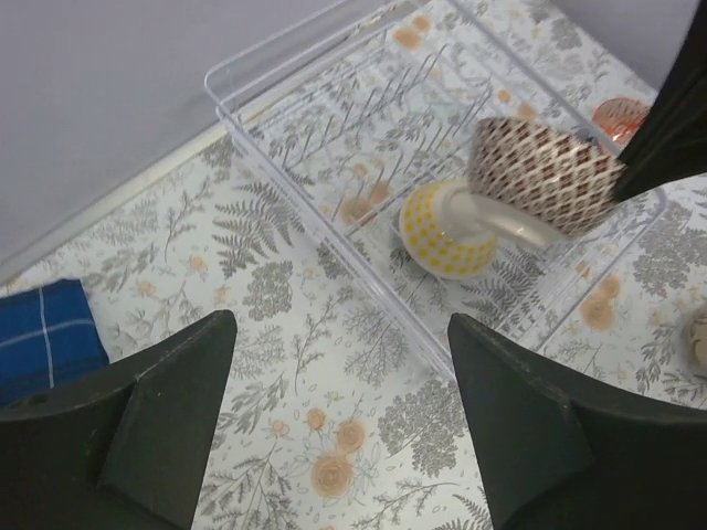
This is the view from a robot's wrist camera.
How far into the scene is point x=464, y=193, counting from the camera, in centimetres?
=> around 43.6 centimetres
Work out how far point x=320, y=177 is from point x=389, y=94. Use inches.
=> around 6.4 inches
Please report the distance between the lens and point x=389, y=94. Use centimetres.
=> around 58.4 centimetres
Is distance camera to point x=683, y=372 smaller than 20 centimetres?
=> no
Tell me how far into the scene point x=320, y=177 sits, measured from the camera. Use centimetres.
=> around 53.0 centimetres
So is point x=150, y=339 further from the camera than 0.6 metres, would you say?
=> no
